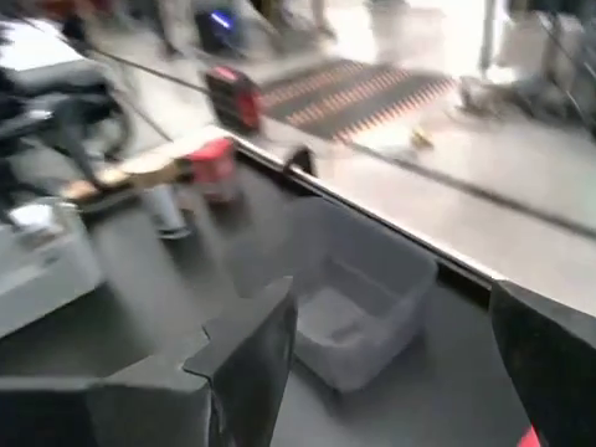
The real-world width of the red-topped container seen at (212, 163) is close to 7 cm.
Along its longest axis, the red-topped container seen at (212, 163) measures 10 cm.
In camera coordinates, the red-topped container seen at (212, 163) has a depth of 63 cm.
